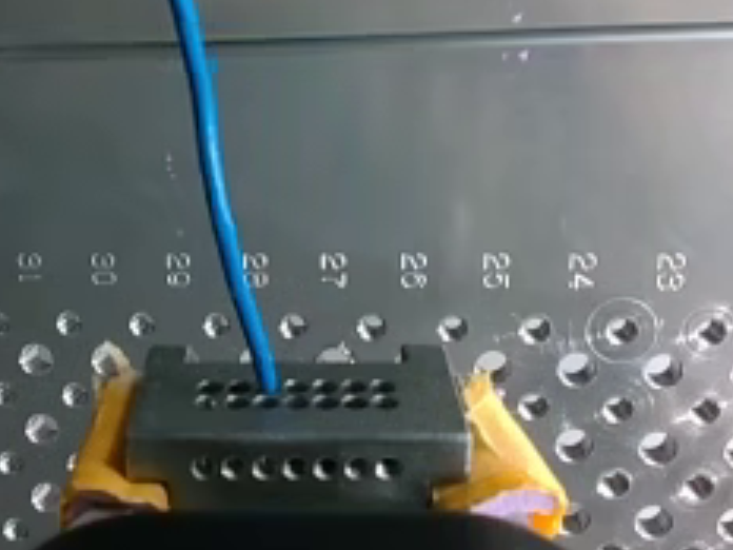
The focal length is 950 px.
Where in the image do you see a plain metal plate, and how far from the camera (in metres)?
(554,140), 0.229 metres

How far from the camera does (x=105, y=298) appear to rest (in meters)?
0.244

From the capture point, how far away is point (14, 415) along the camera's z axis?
25.2 cm

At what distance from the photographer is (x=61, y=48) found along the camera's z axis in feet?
0.752

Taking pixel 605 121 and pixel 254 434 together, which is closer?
pixel 254 434

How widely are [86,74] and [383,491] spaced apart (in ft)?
0.512

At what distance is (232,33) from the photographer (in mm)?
226

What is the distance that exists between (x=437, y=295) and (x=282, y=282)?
39 mm

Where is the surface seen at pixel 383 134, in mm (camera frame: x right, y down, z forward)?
(4, -34, 230)

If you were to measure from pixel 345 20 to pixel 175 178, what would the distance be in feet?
0.187

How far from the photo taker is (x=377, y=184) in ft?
0.765

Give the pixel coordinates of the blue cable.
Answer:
(206, 109)

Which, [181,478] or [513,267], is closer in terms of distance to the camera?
[181,478]

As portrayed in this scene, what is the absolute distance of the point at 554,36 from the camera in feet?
0.733

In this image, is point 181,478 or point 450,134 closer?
point 181,478

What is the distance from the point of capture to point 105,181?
0.236 metres

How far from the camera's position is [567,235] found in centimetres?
23.4

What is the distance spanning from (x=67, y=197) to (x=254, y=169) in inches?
1.94

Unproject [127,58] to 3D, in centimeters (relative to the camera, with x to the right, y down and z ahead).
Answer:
(-5.8, -5.3, 22.9)
